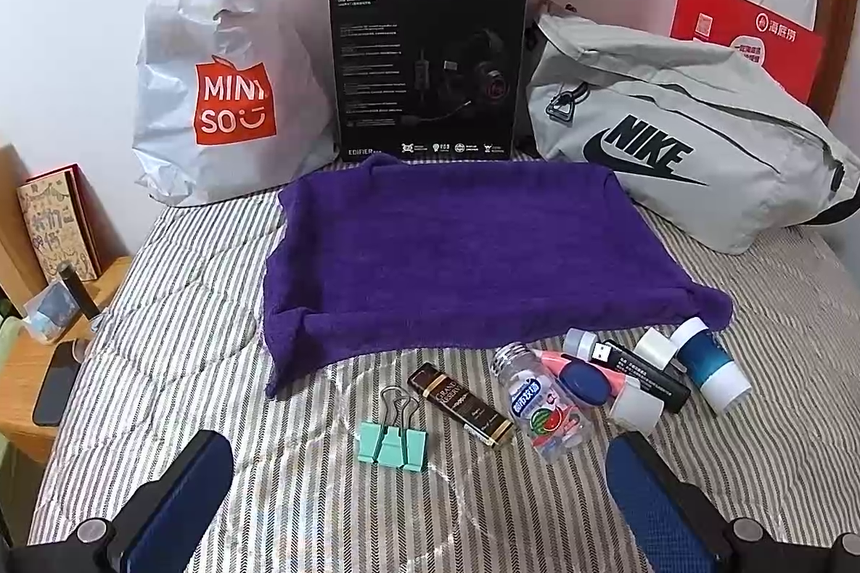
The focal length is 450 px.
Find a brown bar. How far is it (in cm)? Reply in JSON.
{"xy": [461, 403], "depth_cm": 28.4}
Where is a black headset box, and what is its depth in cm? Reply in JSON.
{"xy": [427, 65], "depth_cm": 43.1}
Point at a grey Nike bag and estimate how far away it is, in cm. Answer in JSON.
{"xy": [681, 138], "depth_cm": 37.3}
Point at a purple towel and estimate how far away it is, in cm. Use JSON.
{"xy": [470, 254], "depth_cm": 39.1}
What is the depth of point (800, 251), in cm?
41.5
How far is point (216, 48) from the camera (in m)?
0.31
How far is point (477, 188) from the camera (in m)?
0.45
